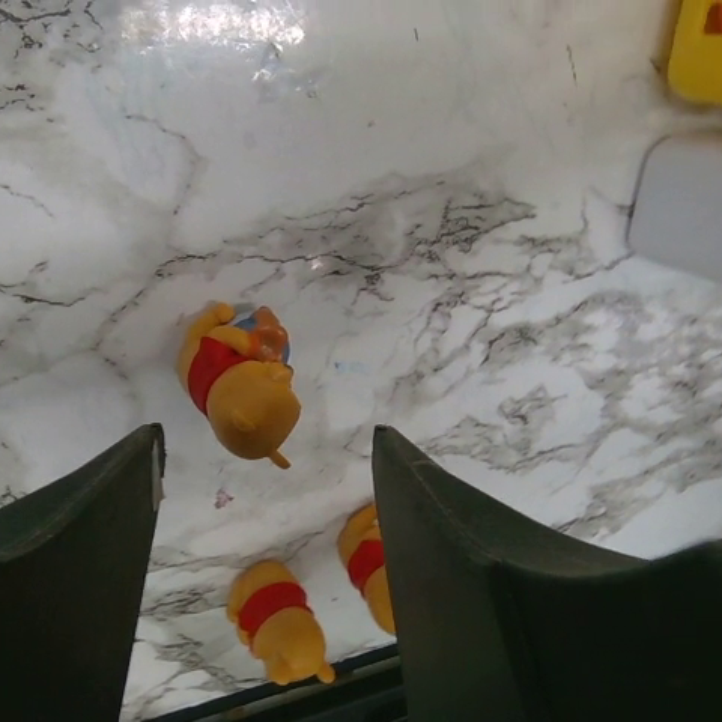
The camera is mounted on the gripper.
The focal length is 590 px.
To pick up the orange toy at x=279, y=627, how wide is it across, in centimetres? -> 2.6 centimetres
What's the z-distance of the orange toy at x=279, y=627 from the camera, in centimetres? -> 20.7 centimetres
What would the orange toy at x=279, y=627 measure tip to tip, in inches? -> 1.8 inches
